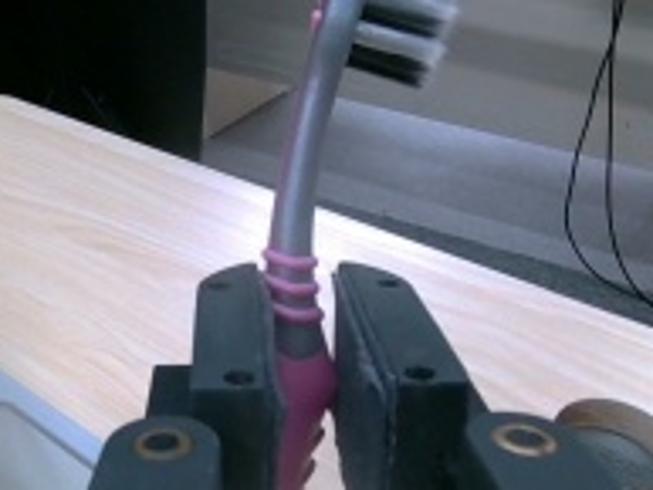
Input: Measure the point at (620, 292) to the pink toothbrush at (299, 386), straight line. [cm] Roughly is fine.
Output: 156
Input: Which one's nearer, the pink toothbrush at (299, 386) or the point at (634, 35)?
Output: pink toothbrush at (299, 386)
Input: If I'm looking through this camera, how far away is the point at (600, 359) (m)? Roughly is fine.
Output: 0.36
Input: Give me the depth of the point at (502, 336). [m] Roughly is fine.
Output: 0.37
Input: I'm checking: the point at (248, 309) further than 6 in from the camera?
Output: Nope.
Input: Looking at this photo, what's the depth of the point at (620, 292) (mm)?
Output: 1541
